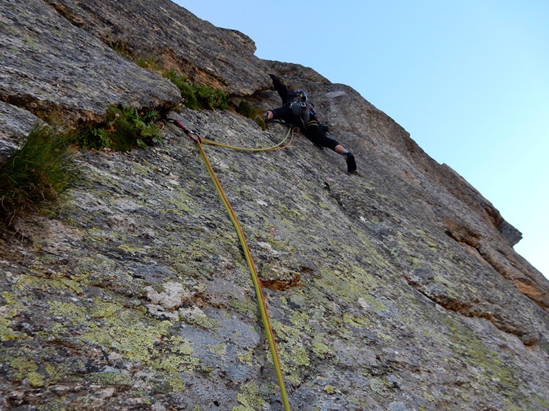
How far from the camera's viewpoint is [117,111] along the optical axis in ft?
14.0

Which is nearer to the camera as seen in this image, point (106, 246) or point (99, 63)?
point (106, 246)

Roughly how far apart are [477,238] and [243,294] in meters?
7.41

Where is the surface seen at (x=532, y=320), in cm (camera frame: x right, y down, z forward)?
(400, 179, 643)

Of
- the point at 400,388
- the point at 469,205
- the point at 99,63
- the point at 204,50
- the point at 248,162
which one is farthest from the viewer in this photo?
the point at 469,205

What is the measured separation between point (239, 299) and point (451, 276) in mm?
4097

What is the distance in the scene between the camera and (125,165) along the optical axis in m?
3.92

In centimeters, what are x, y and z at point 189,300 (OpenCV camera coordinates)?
(-59, 65, 284)

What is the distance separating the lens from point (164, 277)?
113 inches

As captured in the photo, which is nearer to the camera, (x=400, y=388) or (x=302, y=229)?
(x=400, y=388)

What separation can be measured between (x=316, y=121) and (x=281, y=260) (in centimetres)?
567

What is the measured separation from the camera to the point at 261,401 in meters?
2.52

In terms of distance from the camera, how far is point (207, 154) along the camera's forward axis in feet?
17.0

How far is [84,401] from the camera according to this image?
1.89m

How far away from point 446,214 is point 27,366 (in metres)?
8.66

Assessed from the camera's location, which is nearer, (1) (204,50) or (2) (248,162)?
(2) (248,162)

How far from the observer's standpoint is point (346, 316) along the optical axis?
384 centimetres

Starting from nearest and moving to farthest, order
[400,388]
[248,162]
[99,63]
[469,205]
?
1. [400,388]
2. [99,63]
3. [248,162]
4. [469,205]

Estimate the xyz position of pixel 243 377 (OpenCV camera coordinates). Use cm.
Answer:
(-19, 107, 257)

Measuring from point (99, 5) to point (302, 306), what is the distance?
5695mm

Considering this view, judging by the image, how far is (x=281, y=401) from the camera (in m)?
2.62

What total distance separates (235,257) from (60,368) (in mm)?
1827

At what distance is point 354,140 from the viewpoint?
10.2 m
